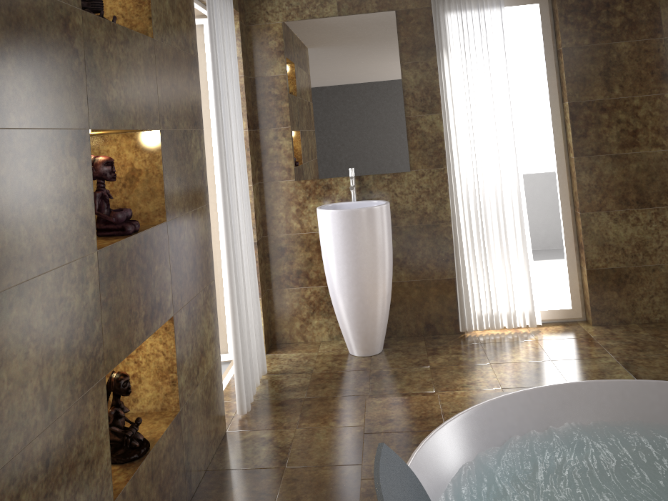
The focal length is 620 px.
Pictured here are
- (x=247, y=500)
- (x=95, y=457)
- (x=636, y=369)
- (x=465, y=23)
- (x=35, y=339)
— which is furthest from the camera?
(x=465, y=23)

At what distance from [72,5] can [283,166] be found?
2519mm

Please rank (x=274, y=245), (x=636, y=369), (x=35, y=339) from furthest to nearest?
(x=274, y=245) > (x=636, y=369) > (x=35, y=339)

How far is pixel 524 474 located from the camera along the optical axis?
8.12 ft

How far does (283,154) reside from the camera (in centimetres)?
412

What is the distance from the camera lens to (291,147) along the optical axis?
4.11m

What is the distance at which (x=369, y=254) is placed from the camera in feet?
12.4

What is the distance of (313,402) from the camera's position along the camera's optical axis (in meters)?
3.43

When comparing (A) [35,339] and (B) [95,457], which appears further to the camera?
(B) [95,457]

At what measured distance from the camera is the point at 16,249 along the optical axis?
144cm

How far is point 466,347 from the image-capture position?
3995 millimetres

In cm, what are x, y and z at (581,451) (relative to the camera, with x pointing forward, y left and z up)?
(259, -93, -73)

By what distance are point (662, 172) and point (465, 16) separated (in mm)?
1588

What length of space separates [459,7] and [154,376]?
2.84 m

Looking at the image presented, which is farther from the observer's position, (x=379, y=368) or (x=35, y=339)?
(x=379, y=368)

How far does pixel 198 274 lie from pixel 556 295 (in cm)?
320

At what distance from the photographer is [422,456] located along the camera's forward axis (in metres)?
2.42

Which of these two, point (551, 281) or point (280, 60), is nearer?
point (280, 60)

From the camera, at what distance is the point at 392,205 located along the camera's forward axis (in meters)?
4.13

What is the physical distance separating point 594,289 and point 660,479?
6.26 feet

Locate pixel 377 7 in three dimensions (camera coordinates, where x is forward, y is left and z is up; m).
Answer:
(3.89, -0.30, 1.59)

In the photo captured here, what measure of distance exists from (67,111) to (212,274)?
4.79ft

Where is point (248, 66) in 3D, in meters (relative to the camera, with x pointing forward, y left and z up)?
(4.01, 0.58, 1.22)
